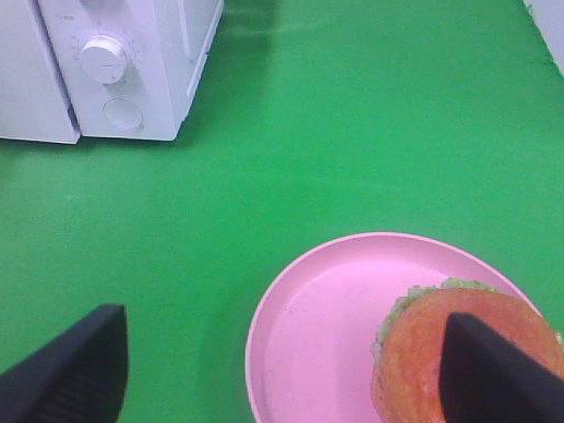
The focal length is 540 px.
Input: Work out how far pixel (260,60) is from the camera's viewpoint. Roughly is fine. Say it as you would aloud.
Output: sixty-four centimetres
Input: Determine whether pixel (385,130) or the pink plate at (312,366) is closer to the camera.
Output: the pink plate at (312,366)
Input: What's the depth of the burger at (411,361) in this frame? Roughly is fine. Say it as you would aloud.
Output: twenty-eight centimetres
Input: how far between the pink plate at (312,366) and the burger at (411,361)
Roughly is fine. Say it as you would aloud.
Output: nine centimetres
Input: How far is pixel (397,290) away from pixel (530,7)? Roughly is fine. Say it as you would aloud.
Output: fifty-one centimetres
